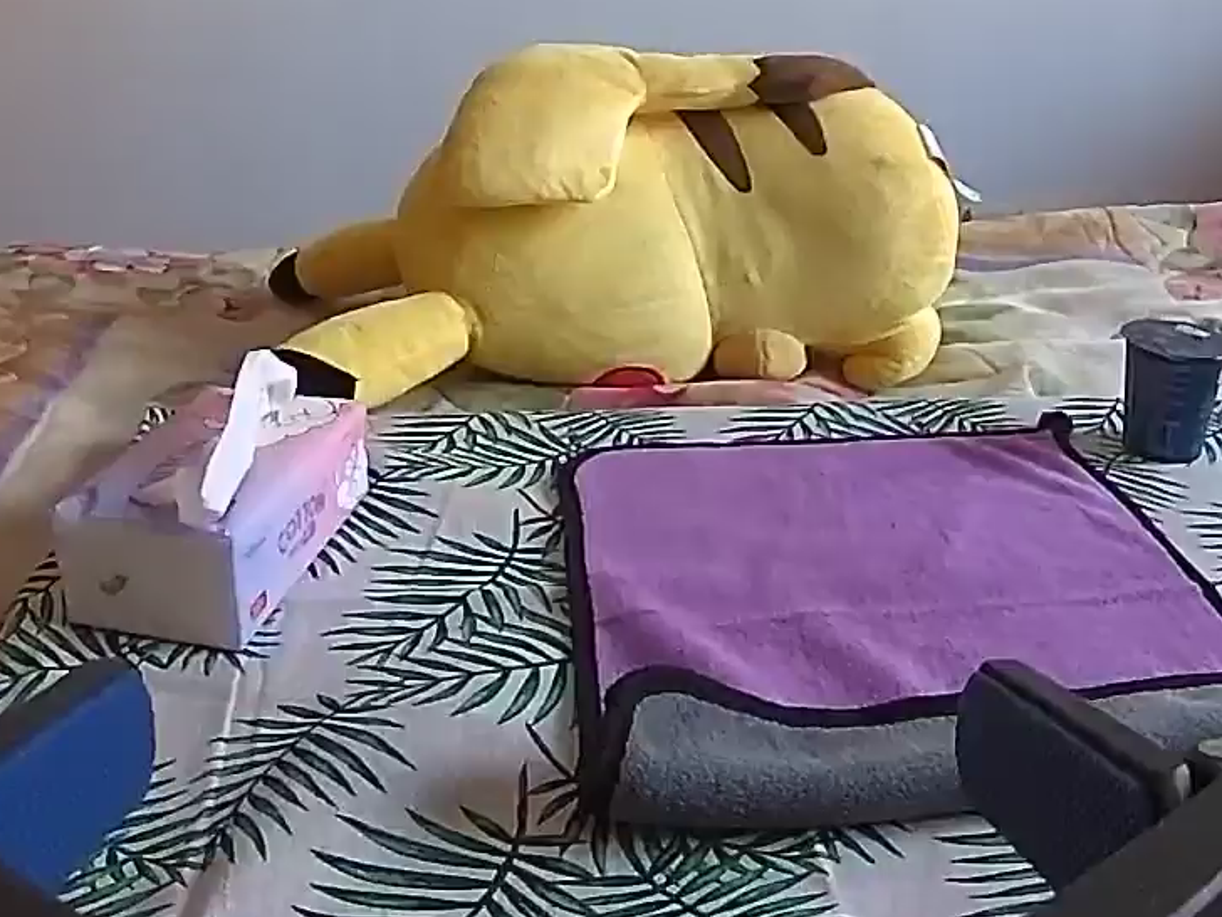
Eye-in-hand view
How should the yellow plush toy at <613, 209> be displaced, using the camera's left/right, up/down and forward/back directions, so that it sits where the tissue box at <146, 571> is? Round it. 20 cm left; 19 cm down; 31 cm back
Is the 10 cm finger gap wide enough to fit the yellow plush toy? no
If the dark cup is your reference, is the tissue box at <146, 571> up or down in this image? down
To get to the dark cup, must the tissue box at <146, 571> move right or left in the picture? right
